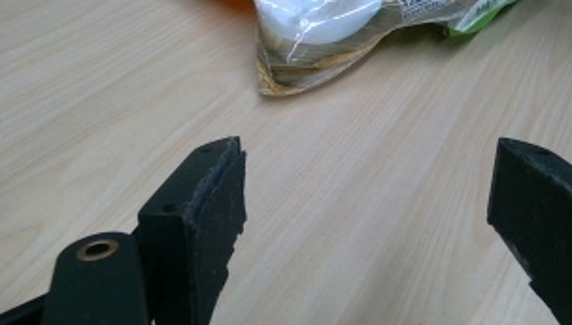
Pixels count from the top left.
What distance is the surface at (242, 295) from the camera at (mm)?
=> 169 millimetres
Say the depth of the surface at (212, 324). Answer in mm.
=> 163 millimetres
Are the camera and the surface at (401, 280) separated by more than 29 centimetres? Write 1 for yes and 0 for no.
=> 0
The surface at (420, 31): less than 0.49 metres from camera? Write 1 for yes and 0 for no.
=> 1
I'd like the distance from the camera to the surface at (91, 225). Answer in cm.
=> 19.3 centimetres
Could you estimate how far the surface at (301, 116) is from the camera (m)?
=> 0.231 metres
